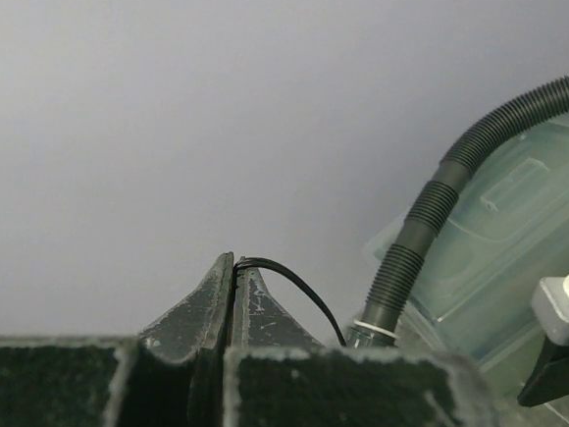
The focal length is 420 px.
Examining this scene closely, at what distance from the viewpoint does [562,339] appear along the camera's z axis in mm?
289

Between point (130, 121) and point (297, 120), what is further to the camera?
point (297, 120)

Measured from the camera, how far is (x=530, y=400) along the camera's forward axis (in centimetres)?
40.2

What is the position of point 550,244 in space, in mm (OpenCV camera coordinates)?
(301, 36, 497)

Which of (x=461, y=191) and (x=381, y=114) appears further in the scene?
(x=381, y=114)

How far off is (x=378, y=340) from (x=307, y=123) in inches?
13.45

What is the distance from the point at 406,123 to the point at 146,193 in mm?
443

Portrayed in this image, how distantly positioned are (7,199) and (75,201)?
0.289 ft

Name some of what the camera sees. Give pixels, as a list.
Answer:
- thin black cord (287, 276)

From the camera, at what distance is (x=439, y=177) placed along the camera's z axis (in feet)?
1.85

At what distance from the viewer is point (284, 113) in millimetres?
650

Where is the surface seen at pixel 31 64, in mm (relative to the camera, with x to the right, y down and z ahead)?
(-318, -188, 509)

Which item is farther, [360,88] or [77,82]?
[360,88]

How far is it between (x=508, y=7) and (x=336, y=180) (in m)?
0.40

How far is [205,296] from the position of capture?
0.10 metres

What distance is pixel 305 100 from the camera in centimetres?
65.3

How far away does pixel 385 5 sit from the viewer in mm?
640

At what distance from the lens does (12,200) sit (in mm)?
561
